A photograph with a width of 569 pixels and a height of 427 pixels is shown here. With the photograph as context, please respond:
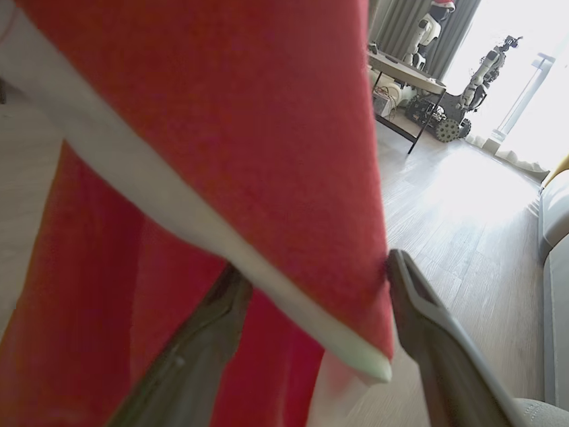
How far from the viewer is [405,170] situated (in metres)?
1.996

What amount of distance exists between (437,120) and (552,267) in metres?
2.140

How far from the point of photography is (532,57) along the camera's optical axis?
3000mm

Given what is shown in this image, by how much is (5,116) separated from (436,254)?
1.572 m

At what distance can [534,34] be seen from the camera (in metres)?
2.943

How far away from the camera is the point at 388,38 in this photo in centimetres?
337.8

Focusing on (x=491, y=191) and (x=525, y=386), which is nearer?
(x=525, y=386)

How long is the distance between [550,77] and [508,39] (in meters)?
0.738

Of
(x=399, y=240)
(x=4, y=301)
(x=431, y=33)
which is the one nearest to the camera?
(x=4, y=301)

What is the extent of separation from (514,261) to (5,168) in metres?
1.899

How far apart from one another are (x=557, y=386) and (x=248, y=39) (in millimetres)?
1054

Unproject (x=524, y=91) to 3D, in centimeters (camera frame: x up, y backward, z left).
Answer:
(121.9, -311.0, -239.8)

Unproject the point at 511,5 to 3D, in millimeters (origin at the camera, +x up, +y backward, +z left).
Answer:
(2033, -2988, -2201)

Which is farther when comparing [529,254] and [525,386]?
[529,254]

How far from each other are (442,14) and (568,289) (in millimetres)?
2714

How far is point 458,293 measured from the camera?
1.110m

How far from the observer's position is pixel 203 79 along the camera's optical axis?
0.281ft

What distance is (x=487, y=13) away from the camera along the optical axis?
311.3cm

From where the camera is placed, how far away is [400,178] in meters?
1.840

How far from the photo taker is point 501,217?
74.28 inches

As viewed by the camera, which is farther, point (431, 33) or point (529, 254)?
point (431, 33)

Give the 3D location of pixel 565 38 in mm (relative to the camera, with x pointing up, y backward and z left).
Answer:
(1638, -2807, -2609)

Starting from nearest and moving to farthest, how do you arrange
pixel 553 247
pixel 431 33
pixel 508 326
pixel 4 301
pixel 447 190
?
pixel 4 301, pixel 508 326, pixel 553 247, pixel 447 190, pixel 431 33
